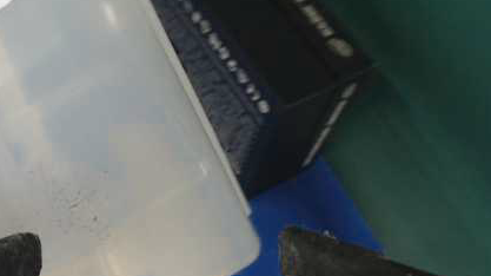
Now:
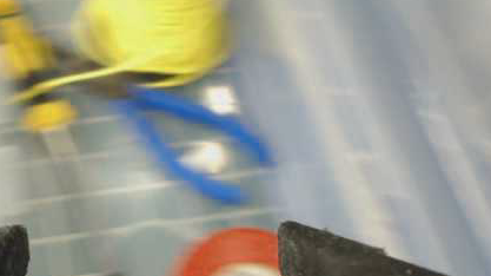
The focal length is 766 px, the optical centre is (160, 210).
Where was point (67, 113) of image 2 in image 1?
out of view
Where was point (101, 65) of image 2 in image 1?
out of view
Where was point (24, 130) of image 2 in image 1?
out of view
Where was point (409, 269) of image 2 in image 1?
on the gripper
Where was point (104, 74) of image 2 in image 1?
out of view
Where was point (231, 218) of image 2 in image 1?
out of view
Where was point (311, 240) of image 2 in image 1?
on the gripper
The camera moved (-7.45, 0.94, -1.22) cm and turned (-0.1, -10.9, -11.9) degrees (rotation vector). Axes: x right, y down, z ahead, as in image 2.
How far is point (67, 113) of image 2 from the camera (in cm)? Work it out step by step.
In image 1: out of view, so can't triangulate
Depth by eye ≈ 43.9 cm
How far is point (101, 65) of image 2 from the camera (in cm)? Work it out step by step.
In image 1: out of view, so can't triangulate
Depth by eye ≈ 45.9 cm
